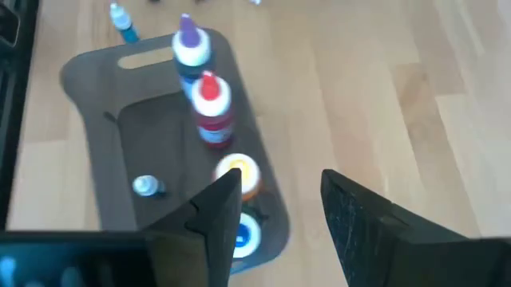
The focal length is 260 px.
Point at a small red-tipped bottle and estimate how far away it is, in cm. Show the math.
Position in the image: (211, 100)
Edge pixels: (195, 110), (230, 108)
Size in the image = sqrt((230 - 195)^2 + (110 - 108)^2) = 35 px
True size: about 2.8 cm
Distance from the camera = focal length * true size / size in the image = 260 * 2.8 / 35 = 20.8 cm
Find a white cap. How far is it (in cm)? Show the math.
Position in the image: (146, 182)
Edge pixels: (145, 175), (145, 195)
Size in the image = 195 - 175 = 20 px
True size: about 1.7 cm
Distance from the camera = focal length * true size / size in the image = 260 * 1.7 / 20 = 22.1 cm
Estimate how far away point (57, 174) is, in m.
0.26
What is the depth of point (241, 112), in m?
0.29
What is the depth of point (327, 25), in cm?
33.3
